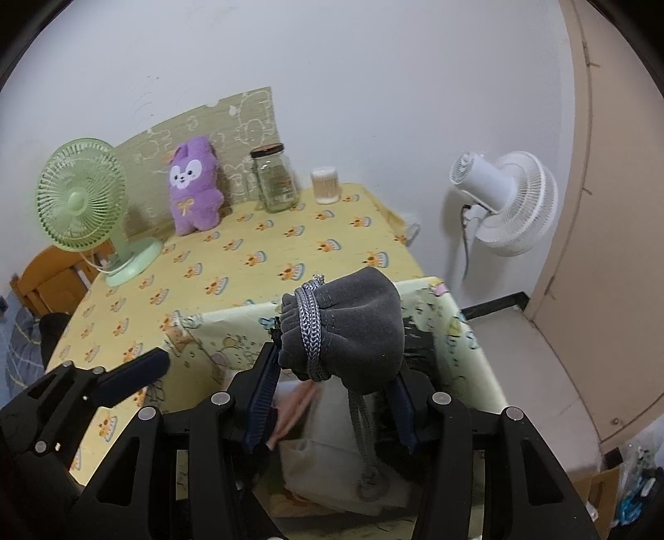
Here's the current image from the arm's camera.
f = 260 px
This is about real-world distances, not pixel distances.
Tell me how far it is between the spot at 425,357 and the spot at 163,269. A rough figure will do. about 48 centimeters
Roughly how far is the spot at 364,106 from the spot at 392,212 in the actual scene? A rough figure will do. about 30 centimeters
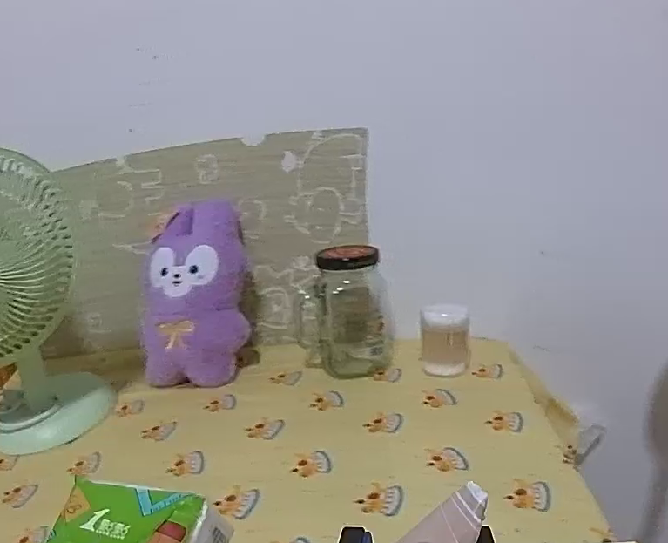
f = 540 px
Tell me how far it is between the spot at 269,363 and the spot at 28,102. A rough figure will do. about 52 centimeters
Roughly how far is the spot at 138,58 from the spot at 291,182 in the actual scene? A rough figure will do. about 27 centimeters
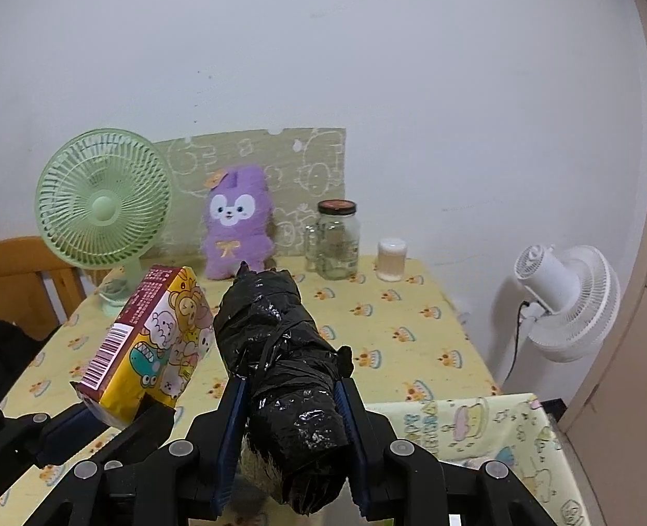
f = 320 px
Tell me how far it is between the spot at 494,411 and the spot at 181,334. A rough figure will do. about 24 centimeters
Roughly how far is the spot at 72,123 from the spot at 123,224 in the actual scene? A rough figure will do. about 43 centimeters
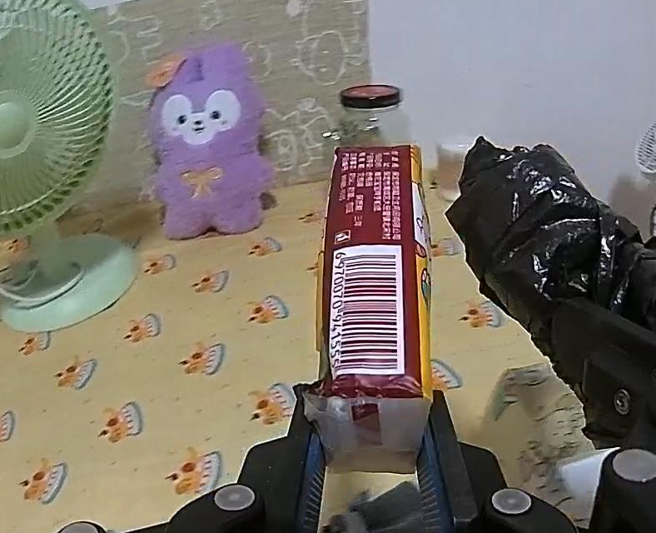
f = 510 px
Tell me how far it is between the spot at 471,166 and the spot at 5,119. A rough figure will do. about 34 centimeters
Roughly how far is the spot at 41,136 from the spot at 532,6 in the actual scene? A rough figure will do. about 64 centimeters
